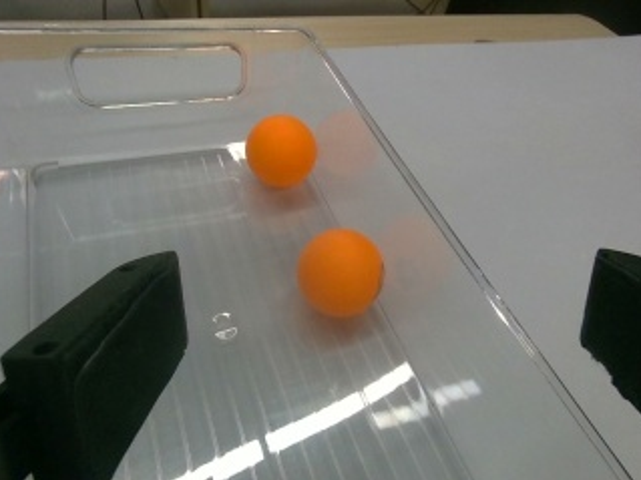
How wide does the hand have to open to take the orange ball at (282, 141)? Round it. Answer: 0.04 m
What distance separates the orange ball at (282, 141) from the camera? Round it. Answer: 0.23 m
